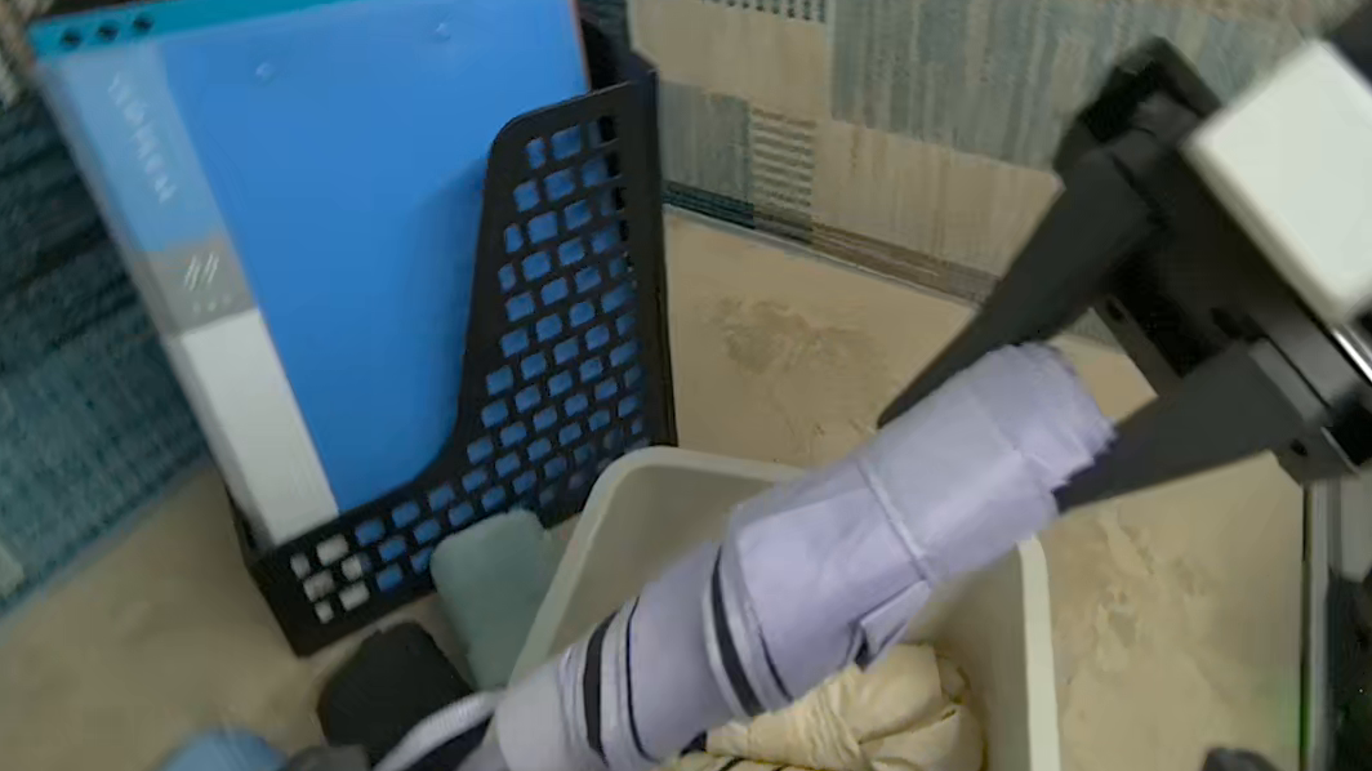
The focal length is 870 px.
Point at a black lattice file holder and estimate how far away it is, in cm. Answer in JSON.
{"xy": [562, 401], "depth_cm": 52.2}
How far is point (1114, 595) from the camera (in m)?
0.547
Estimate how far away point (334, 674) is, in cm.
45.5
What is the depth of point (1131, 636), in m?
0.525
